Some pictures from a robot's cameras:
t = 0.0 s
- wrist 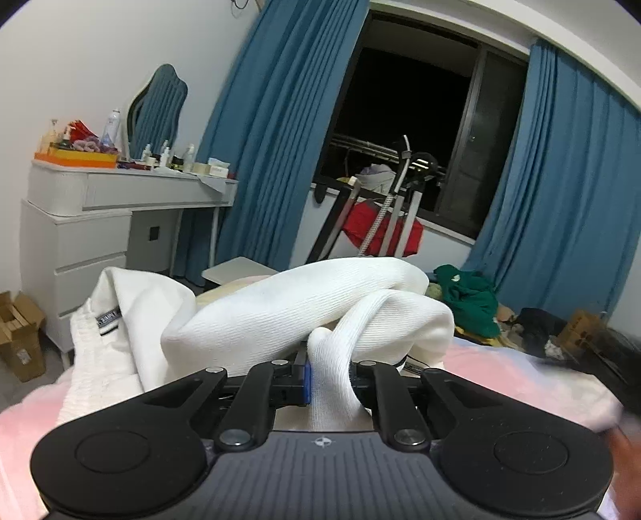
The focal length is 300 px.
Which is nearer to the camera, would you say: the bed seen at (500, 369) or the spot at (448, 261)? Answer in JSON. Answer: {"estimate": "bed seen at (500, 369)"}
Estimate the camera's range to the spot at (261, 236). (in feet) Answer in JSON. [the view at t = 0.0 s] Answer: {"estimate_ft": 6.3}
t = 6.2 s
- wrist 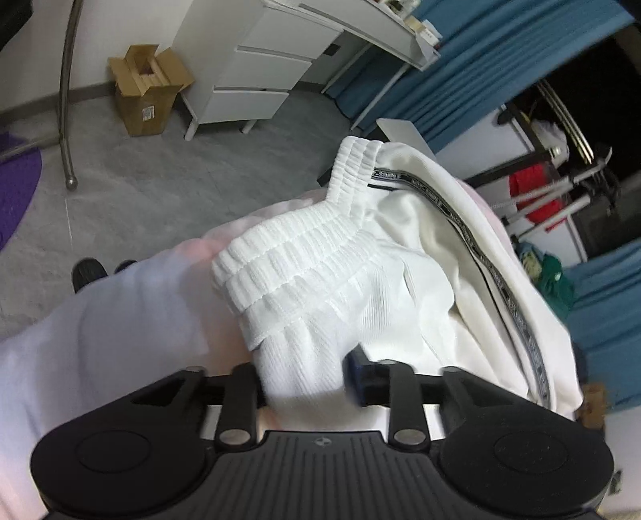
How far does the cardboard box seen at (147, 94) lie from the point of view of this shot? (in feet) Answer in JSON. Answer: {"estimate_ft": 2.4}
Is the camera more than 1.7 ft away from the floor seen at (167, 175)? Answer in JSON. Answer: {"estimate": true}
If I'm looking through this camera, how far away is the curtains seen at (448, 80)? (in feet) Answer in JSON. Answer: {"estimate_ft": 4.7}
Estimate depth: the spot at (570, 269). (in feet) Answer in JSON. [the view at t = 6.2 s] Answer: {"estimate_ft": 4.6}
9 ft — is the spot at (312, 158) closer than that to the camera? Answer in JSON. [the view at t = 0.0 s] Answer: {"estimate": true}
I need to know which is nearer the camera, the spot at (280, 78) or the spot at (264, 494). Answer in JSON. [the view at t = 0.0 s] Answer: {"estimate": "spot at (264, 494)"}
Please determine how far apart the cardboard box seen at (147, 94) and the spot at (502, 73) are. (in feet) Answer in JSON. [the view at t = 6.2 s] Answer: {"estimate_ft": 5.9}
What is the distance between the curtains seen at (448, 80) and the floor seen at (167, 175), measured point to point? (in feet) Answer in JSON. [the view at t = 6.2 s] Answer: {"estimate_ft": 5.5}
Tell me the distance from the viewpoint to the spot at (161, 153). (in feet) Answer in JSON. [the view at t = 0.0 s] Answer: {"estimate_ft": 4.7}
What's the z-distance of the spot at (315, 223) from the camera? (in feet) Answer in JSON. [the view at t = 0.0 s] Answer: {"estimate_ft": 6.3}
